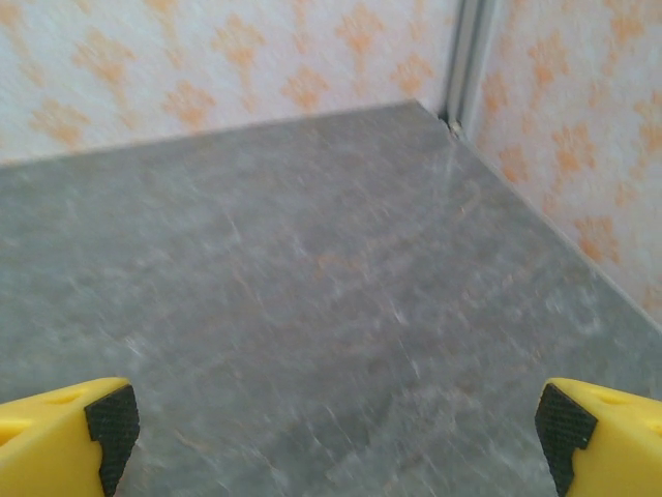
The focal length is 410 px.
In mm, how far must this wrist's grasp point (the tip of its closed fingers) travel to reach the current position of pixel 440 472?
164

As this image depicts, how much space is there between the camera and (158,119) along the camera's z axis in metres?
0.483

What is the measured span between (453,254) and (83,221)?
34.5 cm

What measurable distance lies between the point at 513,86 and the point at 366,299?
0.325 metres

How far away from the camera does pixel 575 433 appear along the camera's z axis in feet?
0.261

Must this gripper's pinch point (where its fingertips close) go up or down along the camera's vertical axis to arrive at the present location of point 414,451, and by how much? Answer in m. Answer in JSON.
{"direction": "down", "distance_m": 0.082}

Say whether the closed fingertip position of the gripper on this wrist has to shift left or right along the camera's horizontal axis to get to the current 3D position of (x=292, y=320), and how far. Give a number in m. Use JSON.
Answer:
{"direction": "left", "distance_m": 0.032}

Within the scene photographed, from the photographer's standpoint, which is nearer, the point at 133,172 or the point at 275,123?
the point at 133,172

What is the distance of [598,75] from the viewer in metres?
0.345

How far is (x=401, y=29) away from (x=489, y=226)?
0.933 ft

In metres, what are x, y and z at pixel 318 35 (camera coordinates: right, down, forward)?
(-0.020, -0.245, 0.471)

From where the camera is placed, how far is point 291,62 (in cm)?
48.3

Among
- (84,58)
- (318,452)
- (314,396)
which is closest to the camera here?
(318,452)

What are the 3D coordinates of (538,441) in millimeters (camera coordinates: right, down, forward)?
(116, 112, 229)

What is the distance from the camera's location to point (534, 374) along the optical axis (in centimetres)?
26.0

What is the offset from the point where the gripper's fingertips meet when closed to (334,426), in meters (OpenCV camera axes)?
(-0.001, 0.072, 0.145)

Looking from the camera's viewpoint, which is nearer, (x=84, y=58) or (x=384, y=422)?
(x=384, y=422)

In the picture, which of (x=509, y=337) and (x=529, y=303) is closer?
(x=509, y=337)

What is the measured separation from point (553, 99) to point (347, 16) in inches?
9.71

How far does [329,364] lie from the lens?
0.268 metres

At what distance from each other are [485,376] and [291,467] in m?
0.133

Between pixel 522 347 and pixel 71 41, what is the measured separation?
50.3cm

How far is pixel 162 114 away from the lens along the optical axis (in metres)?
0.481

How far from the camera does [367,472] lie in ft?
0.721

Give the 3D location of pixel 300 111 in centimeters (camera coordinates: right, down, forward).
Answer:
(-4.5, -17.4, 52.7)

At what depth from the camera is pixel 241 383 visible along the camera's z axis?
0.260 metres

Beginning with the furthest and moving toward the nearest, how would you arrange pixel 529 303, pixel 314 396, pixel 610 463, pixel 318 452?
pixel 529 303 → pixel 314 396 → pixel 318 452 → pixel 610 463
